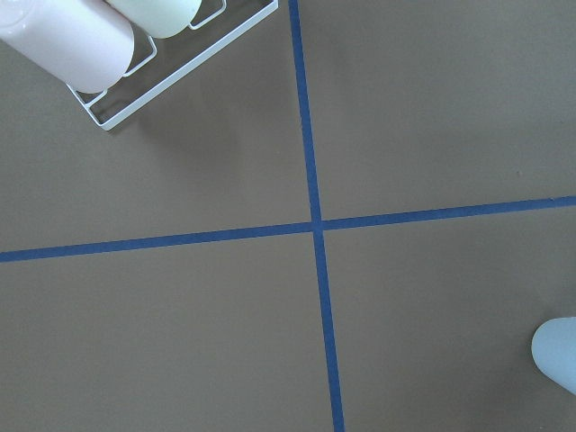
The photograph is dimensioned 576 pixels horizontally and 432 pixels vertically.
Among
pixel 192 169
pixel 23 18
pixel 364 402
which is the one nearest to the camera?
pixel 23 18

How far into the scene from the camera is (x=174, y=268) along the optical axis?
16.17 inches

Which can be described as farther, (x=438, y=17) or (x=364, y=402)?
(x=438, y=17)

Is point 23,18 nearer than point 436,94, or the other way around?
point 23,18

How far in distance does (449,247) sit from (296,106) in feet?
0.680

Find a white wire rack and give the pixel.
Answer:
(170,76)

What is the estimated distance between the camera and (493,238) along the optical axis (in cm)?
40.8

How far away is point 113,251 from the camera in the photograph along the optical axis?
41.4cm

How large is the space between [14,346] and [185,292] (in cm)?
17.4

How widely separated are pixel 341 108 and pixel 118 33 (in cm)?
21.6

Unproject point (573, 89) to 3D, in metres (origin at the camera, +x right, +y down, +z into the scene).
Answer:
(0.293, -0.132, 0.427)

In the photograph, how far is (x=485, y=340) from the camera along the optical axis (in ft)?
1.299

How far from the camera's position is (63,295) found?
40.9cm

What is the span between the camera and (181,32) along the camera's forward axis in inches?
17.30

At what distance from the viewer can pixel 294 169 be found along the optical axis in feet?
1.382

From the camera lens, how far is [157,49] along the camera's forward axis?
0.438 metres

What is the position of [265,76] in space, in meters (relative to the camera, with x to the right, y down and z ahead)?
(-0.024, -0.148, 0.435)

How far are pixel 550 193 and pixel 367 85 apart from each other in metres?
0.211
